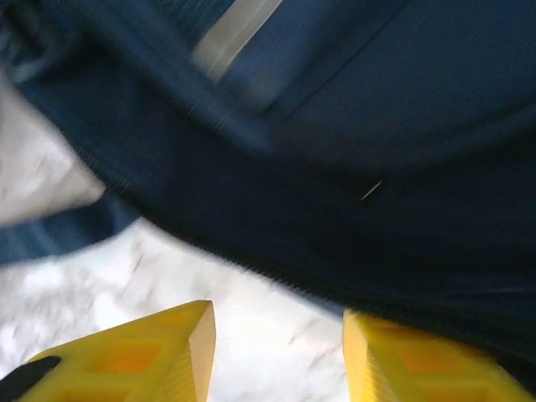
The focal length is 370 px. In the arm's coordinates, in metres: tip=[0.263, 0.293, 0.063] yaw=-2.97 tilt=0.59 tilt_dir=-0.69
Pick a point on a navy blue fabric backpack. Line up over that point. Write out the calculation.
Navy blue fabric backpack: at (350, 121)
Spot straight below the gripper: (333, 277)
Error right in the image: about 0.009 m
Error up in the image: about 0.055 m
Image right, in the arm's axes = (cos(yaw), sin(yaw)) = (cos(-2.97), sin(-2.97)) = (-0.985, -0.171)
Image up, in the arm's axes = (-sin(yaw), cos(yaw)) = (0.171, -0.985)
Move = error right * image right + error up * image up = 0.009 * (-0.985, -0.171) + 0.055 * (0.171, -0.985) = (0.001, -0.056) m
Target = tip + move = (0.263, 0.293) + (0.001, -0.056) = (0.264, 0.237) m
Distance to move = sqrt(0.001^2 + (-0.056)^2) = 0.056 m
Lined up before moving (within 0.02 m)? 0.056 >= 0.02, so no
